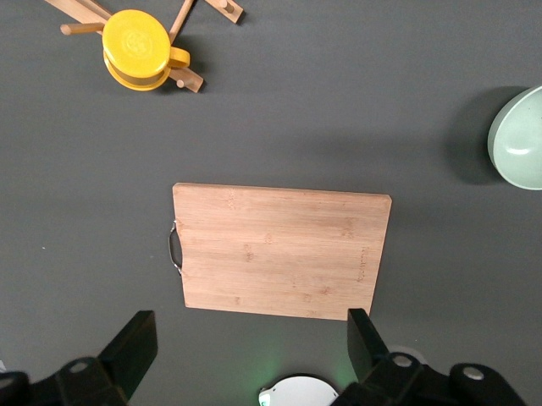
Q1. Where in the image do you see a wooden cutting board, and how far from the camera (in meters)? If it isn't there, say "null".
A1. (281, 253), 0.531 m

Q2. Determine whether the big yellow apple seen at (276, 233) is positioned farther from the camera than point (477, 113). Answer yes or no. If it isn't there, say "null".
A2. null

